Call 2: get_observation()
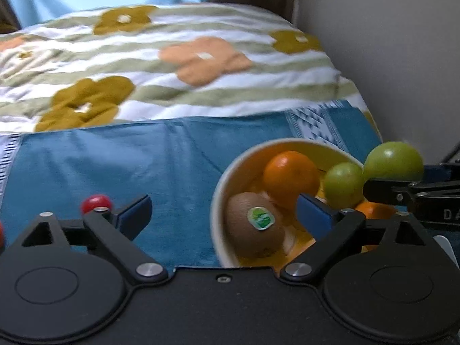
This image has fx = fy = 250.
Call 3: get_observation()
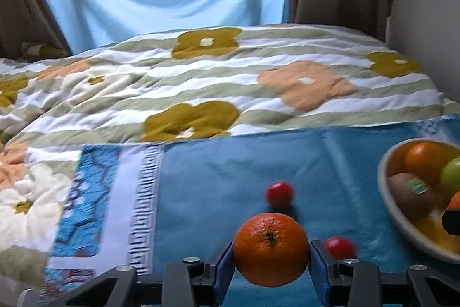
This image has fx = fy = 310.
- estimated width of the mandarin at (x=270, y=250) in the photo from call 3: 35 mm
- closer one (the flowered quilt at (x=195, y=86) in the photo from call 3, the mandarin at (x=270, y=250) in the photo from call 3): The mandarin
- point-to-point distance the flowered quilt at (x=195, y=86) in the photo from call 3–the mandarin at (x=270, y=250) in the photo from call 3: 847 mm
